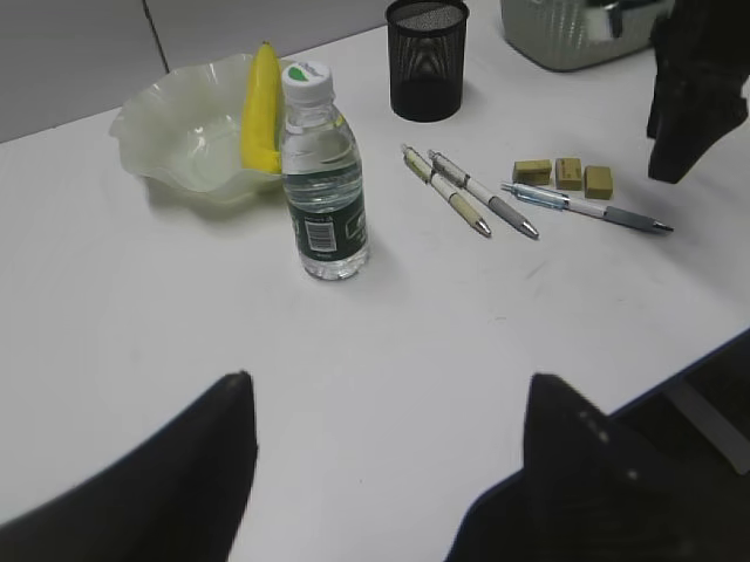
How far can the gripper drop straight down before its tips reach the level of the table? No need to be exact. around 24 cm
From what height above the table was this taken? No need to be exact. around 35 cm
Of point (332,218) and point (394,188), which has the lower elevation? point (394,188)
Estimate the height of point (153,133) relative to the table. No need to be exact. around 3 cm
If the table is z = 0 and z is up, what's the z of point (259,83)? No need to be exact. around 6 cm
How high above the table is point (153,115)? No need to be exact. around 4 cm
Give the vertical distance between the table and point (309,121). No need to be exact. around 14 cm
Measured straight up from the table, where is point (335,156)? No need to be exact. around 12 cm
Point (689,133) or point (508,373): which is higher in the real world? point (689,133)
